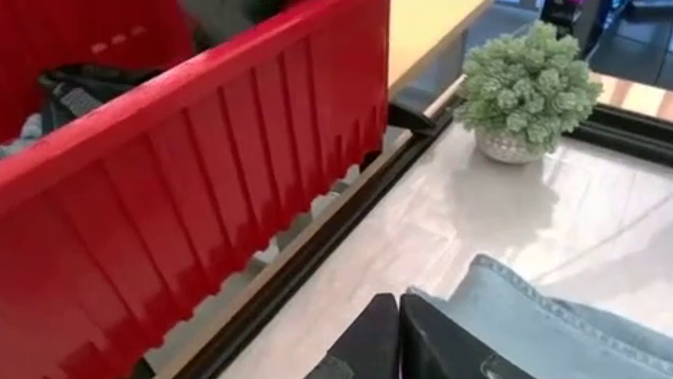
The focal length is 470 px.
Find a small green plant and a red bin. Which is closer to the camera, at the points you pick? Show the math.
Small green plant: at (529, 92), depth ≈ 47.0 cm
Red bin: at (62, 255), depth ≈ 26.1 cm
Compare the depths: 26.1 < 47.0
Answer: red bin
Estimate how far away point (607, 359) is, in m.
0.307
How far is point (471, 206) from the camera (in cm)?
52.0
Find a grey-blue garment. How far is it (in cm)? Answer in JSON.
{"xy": [605, 360], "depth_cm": 30.7}
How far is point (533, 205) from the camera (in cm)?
51.9
